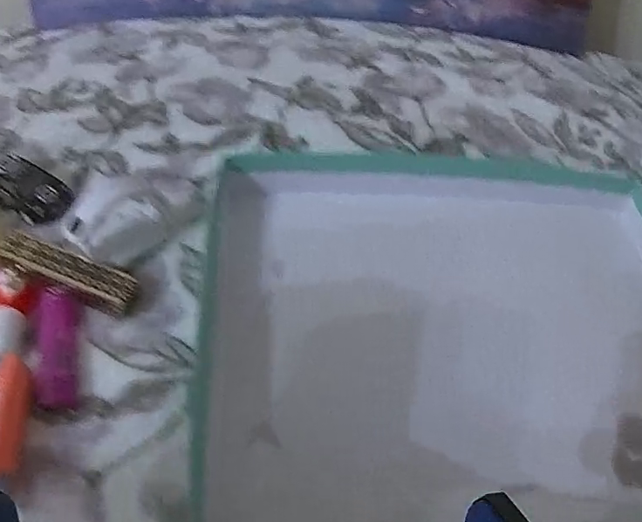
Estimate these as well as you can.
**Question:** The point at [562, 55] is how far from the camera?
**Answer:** The camera is 51.7 centimetres from the point at [562, 55].

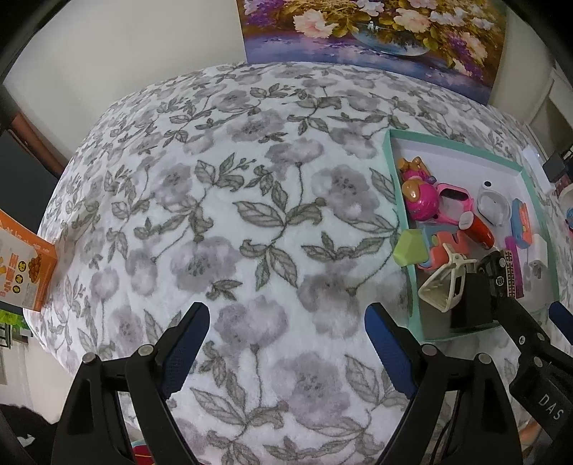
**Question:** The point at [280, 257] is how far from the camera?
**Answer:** The camera is 20.6 centimetres from the point at [280, 257].

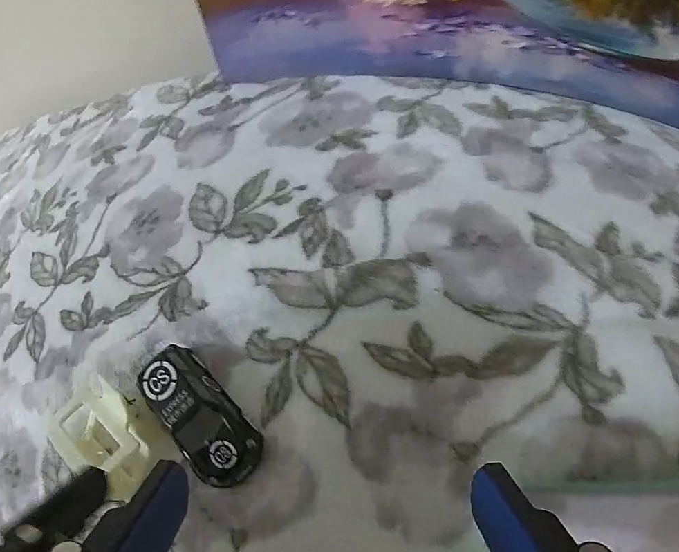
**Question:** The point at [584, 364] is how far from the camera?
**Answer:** The camera is 16.5 centimetres from the point at [584, 364].

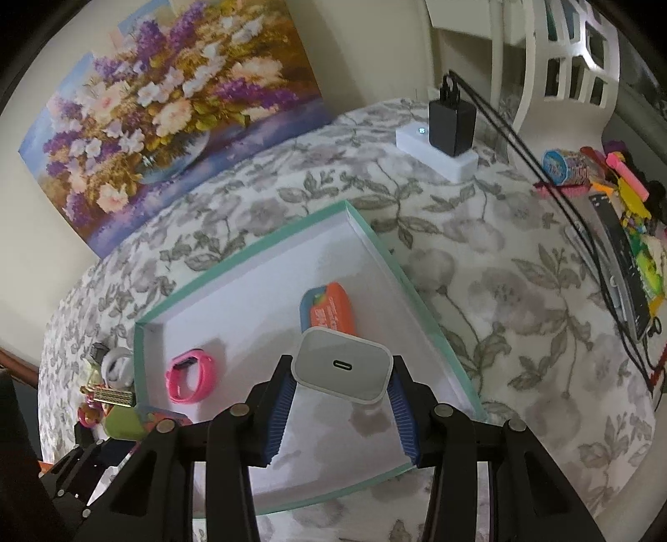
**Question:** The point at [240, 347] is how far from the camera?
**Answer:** The camera is 22.9 centimetres from the point at [240, 347].

